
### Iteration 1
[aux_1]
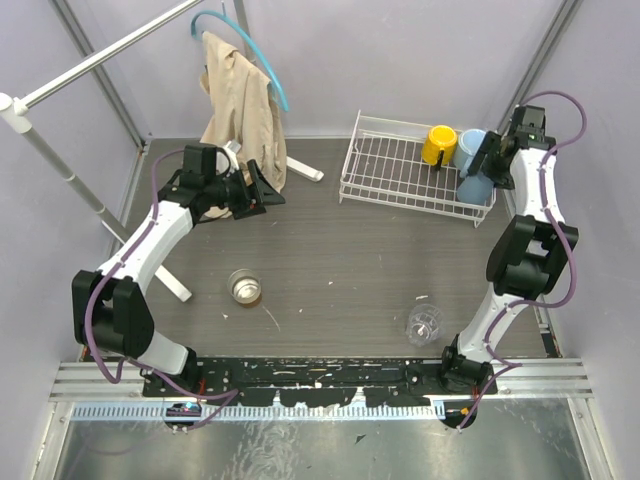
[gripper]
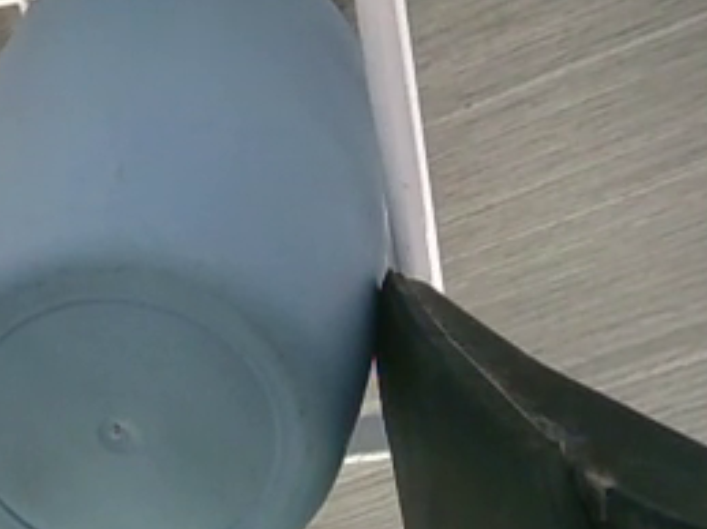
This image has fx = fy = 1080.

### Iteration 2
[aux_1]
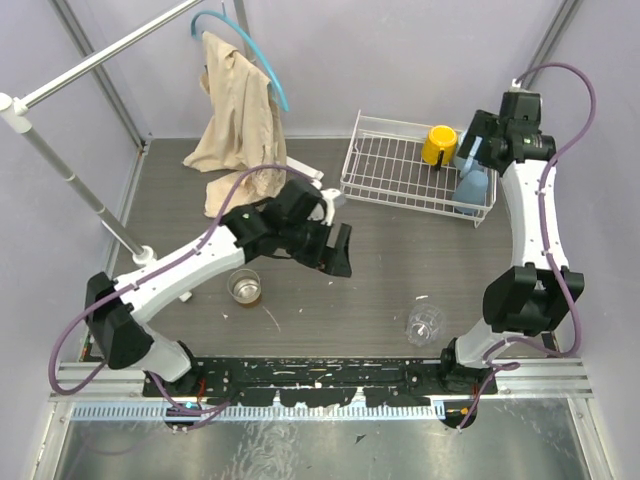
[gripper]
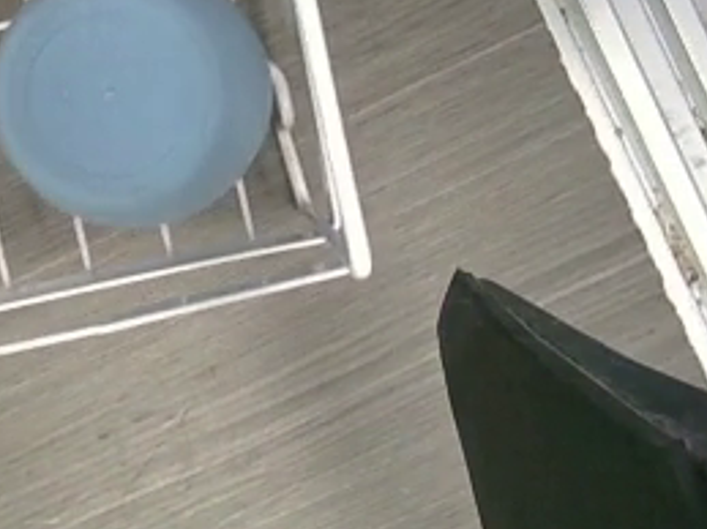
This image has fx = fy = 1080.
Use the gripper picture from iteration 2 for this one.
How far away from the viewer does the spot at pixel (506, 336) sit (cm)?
I'd estimate 12.9 cm.
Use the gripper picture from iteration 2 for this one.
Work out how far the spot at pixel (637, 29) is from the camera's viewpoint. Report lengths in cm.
Looks like 39.6 cm.
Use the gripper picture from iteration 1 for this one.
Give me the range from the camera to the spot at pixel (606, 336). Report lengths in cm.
Maybe 31.6 cm.
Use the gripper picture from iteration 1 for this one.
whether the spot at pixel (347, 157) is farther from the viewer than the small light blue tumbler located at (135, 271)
yes
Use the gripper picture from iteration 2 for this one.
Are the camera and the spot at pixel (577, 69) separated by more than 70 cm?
no
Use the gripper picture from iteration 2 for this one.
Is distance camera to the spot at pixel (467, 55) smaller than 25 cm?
no
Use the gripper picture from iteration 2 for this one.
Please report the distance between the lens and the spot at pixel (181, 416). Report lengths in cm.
I'd estimate 39.4 cm.
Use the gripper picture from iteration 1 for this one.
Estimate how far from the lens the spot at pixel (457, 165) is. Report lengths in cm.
Around 29.7 cm.
